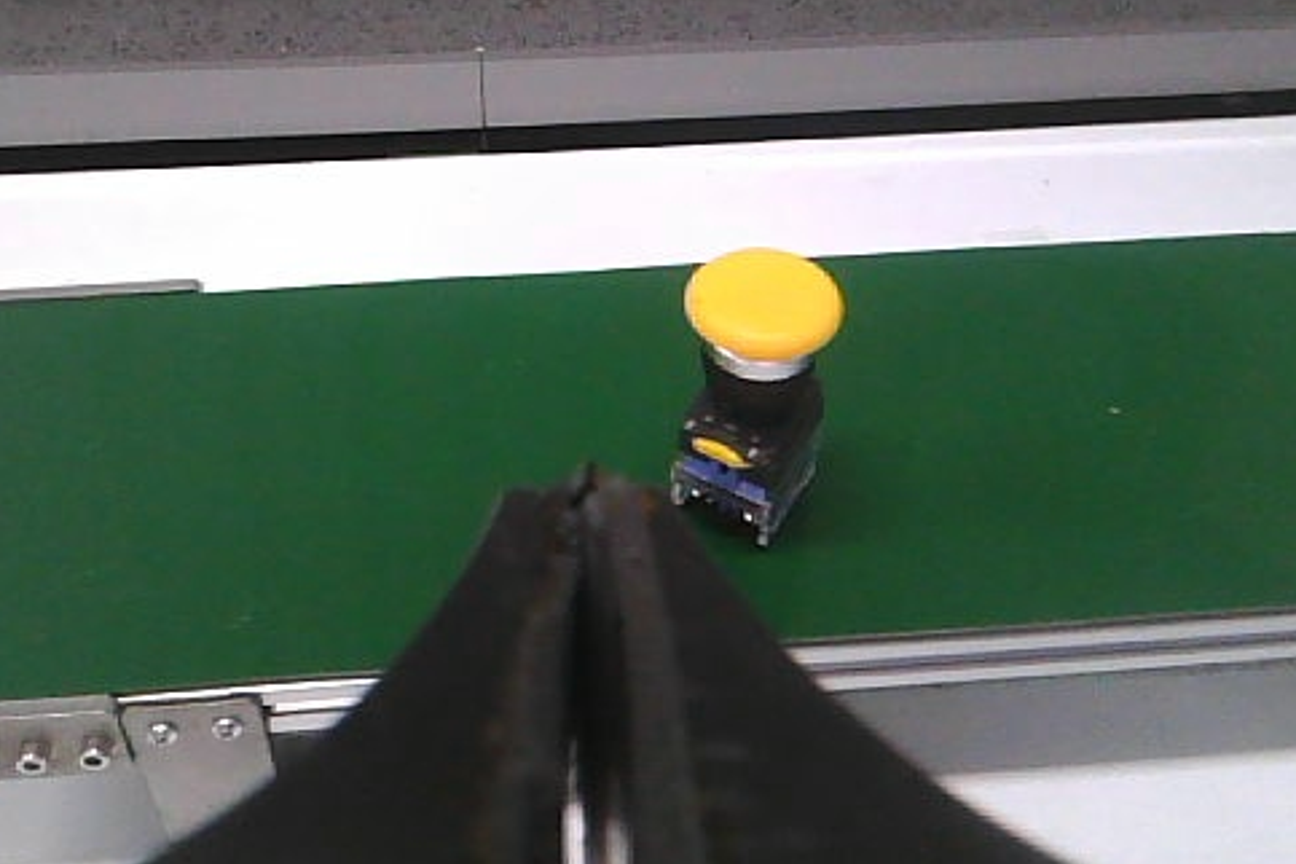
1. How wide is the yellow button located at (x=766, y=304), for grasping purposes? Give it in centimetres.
3.9 cm
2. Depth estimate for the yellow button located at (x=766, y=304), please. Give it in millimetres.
323 mm
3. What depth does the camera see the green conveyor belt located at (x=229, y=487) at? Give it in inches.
14.6 in
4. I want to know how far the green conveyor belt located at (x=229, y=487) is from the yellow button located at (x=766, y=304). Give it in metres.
0.161 m
